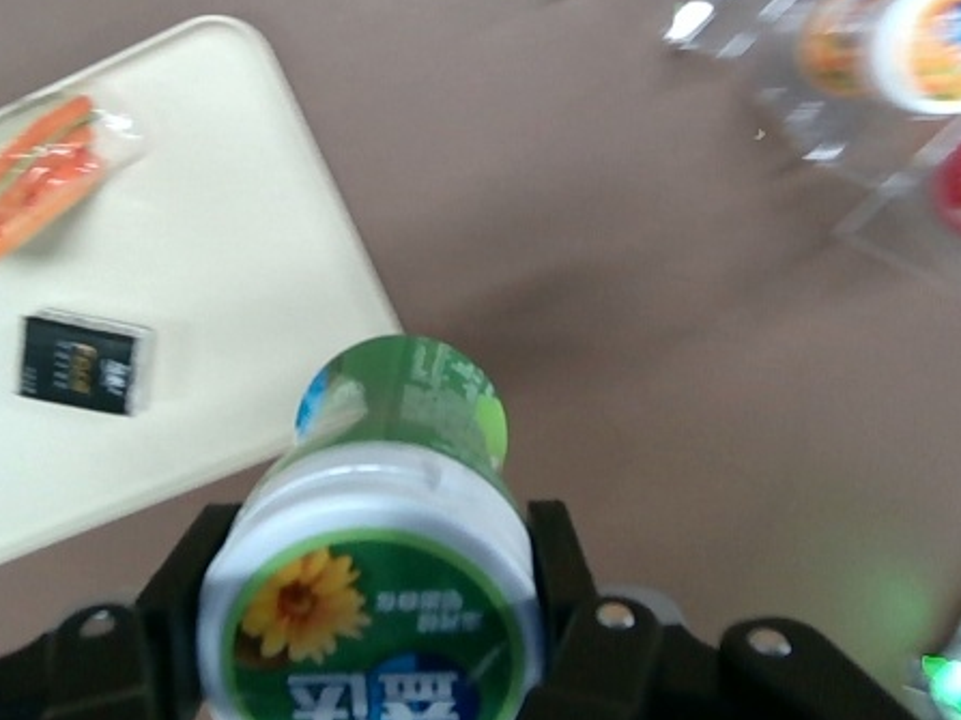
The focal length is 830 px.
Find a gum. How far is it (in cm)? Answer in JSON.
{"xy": [373, 609], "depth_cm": 11.9}
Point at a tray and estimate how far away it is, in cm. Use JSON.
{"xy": [263, 226], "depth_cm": 51.1}
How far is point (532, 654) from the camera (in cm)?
12.0
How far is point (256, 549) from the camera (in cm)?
11.8
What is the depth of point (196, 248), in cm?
51.5
